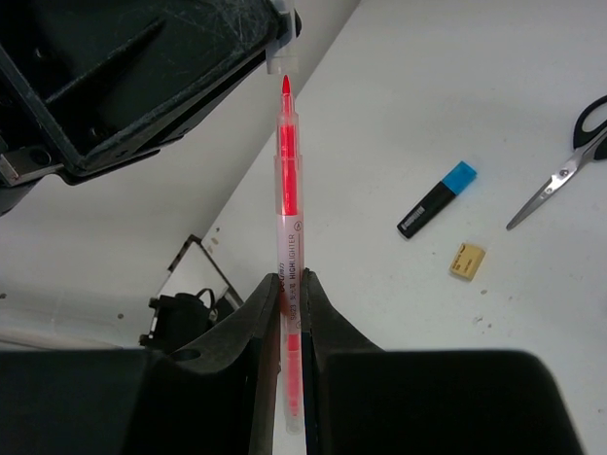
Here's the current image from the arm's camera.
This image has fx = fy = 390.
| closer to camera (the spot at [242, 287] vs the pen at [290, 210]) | The pen at [290, 210]. |
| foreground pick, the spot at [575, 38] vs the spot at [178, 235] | The spot at [575, 38]. |
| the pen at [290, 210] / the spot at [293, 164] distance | 15 mm. |
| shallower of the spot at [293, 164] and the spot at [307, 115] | The spot at [293, 164]. |
